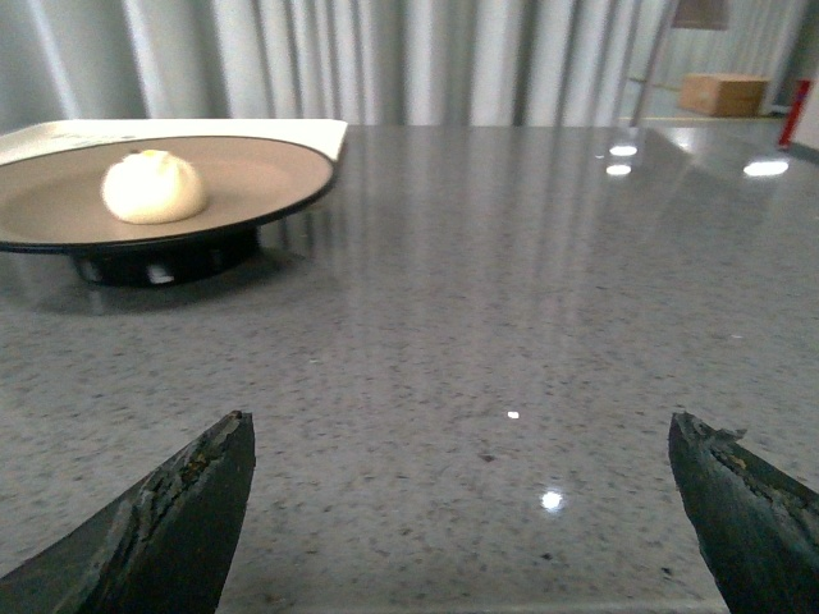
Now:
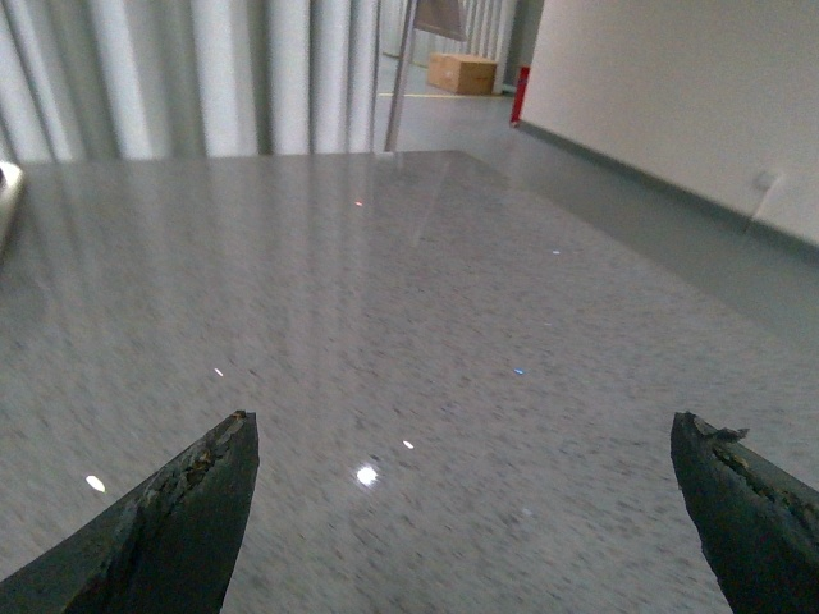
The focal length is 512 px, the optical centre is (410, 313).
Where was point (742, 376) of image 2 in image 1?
out of view
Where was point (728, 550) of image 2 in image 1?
on the gripper
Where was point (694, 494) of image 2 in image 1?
on the gripper
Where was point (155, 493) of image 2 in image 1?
on the gripper
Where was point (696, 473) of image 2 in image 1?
on the gripper
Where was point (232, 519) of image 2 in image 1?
on the gripper
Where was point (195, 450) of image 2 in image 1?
on the gripper
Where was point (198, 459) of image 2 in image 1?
on the gripper
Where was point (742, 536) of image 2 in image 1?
on the gripper
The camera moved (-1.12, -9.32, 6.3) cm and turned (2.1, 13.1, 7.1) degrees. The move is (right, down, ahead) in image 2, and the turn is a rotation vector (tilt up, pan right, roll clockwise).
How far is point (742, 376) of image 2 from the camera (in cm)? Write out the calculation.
Match in image 1: out of view, so can't triangulate
Estimated depth ≈ 33.9 cm
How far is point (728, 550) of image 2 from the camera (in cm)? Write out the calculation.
Match in image 1: it moves with the camera, so can't triangulate
Estimated depth ≈ 8.3 cm
